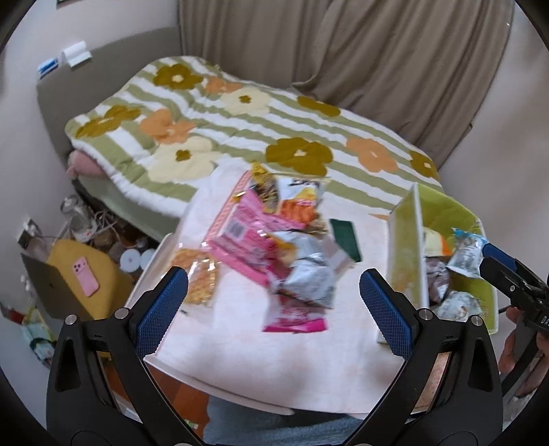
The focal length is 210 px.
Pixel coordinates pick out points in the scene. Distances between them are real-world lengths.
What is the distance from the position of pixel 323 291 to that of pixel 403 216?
0.864ft

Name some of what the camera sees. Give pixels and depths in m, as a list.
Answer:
- pink pack [247,236]: 0.311 m
- counter [240,343]: 0.262 m
- silver bag [308,274]: 0.233 m

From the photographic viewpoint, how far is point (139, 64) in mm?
839

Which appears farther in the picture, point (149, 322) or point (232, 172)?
point (232, 172)

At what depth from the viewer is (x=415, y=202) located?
337mm

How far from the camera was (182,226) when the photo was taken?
35.6cm

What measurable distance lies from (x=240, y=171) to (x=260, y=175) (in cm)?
9.8

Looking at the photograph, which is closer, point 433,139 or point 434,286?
point 434,286

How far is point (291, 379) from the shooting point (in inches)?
9.35

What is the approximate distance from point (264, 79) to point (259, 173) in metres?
1.281

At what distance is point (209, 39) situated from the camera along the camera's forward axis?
110.7cm

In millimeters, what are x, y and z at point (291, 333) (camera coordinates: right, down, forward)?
(26, 186, 283)

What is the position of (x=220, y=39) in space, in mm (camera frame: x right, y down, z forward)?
(-396, -1261, 1142)

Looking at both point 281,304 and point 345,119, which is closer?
point 281,304

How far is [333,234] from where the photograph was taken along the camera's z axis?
403 mm

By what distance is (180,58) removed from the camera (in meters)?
1.024

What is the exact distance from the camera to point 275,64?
3.948ft

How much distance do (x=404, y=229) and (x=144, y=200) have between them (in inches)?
27.38
